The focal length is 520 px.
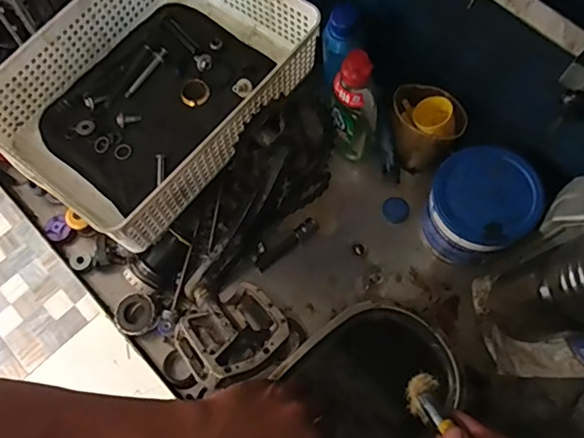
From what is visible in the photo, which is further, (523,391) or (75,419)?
(523,391)

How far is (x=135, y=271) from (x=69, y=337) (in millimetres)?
992

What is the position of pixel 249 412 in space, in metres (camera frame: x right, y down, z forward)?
(-0.036, 0.161, 0.432)

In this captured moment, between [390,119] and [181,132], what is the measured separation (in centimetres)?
24.6

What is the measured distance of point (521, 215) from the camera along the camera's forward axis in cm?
50.5

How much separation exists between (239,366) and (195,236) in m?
0.171

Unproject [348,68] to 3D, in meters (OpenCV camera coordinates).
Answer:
(0.055, -0.148, 0.512)

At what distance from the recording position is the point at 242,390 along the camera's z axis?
45.6 centimetres

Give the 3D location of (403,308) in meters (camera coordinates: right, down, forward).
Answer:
(0.116, 0.094, 0.543)

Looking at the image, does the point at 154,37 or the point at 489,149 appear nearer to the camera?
the point at 489,149

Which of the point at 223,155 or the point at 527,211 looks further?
the point at 223,155

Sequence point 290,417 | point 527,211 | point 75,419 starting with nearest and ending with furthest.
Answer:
point 75,419 < point 290,417 < point 527,211

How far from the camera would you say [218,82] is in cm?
61.9

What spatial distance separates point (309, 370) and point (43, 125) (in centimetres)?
42.1

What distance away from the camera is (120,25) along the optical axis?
0.652m

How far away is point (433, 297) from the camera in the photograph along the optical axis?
22.65 inches

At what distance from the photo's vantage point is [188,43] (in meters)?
0.632

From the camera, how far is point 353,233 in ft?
1.997

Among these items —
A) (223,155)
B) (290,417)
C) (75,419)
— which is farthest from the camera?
(223,155)

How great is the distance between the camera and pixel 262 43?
643 mm

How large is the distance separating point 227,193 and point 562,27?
1.209 feet

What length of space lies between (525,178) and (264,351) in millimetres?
305

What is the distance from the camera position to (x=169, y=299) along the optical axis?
572 millimetres
